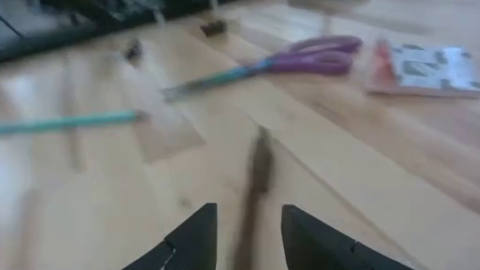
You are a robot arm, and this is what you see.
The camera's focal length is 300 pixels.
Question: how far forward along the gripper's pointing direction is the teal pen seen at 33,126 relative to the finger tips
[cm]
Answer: 18.6 cm

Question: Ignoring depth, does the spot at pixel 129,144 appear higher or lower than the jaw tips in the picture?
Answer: higher

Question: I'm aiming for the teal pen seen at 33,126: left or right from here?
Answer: left

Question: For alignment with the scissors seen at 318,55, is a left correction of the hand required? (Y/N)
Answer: N

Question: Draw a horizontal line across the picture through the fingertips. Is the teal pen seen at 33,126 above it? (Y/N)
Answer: Y

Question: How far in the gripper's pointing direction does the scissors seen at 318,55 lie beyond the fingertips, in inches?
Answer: 8.6 in

